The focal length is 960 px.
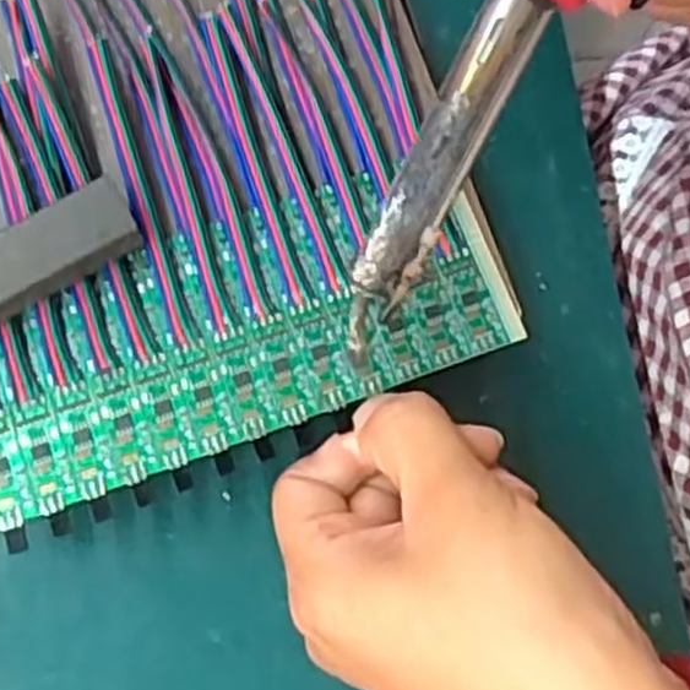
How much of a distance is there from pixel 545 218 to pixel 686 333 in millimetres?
64

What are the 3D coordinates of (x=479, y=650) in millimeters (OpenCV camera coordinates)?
(31, 69, 227)

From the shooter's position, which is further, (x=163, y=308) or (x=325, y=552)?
(x=163, y=308)

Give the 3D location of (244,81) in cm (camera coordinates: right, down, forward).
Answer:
(-3.2, -8.3, 29.7)

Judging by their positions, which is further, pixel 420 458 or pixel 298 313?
pixel 298 313

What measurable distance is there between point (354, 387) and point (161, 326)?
60 millimetres

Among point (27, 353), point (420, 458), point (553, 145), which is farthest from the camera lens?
point (553, 145)

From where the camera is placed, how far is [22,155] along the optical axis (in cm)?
28.7

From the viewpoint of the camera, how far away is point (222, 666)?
29.4 centimetres

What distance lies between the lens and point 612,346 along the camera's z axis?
1.052 feet

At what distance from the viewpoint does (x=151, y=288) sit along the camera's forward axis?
284mm

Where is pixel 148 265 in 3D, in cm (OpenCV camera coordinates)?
(-5.9, -2.4, 28.4)

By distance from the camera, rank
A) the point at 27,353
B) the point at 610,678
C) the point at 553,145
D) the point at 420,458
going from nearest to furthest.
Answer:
the point at 610,678 < the point at 420,458 < the point at 27,353 < the point at 553,145

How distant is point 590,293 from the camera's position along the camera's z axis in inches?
12.85

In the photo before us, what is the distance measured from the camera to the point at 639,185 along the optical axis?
398 mm

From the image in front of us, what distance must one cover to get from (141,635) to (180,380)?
0.260 ft

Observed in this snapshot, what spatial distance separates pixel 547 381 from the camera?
12.54 inches

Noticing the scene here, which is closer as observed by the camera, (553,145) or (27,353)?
(27,353)

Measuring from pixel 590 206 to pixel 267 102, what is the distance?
120mm

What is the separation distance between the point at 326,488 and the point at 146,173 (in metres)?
0.11

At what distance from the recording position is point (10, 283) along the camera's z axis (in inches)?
10.26

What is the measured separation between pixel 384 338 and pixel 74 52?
134 millimetres

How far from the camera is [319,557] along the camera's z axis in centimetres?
25.2
